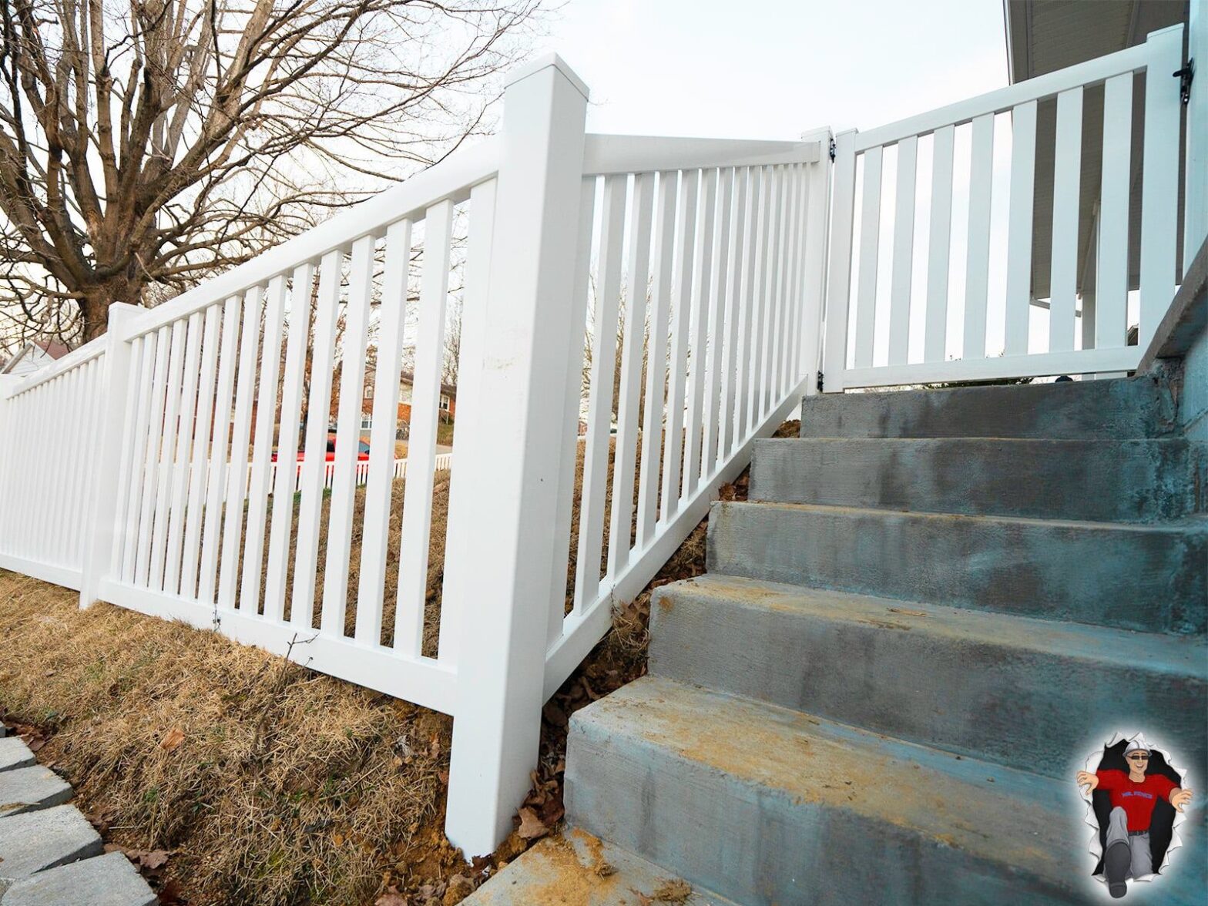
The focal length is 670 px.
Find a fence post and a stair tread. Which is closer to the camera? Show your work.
Fence post: at (517, 453), depth: about 129.8 cm
Stair tread: at (848, 771), depth: about 112.4 cm
Compare the depths: 112.4 < 129.8
Closer: stair tread
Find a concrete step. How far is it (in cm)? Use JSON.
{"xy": [1001, 411], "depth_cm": 179.9}
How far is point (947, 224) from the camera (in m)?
2.218
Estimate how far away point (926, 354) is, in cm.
228.4
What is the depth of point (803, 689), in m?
1.323
